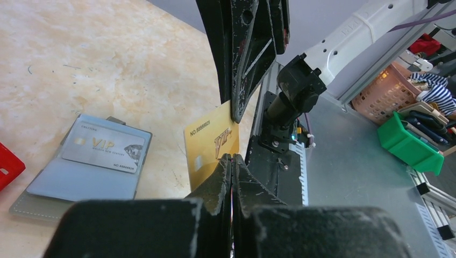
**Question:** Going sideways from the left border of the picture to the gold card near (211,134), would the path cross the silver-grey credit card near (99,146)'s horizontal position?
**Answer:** yes

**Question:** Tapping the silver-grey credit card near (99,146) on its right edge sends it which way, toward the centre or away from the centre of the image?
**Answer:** away from the centre

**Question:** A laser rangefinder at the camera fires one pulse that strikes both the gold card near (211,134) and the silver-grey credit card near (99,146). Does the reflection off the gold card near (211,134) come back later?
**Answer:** no

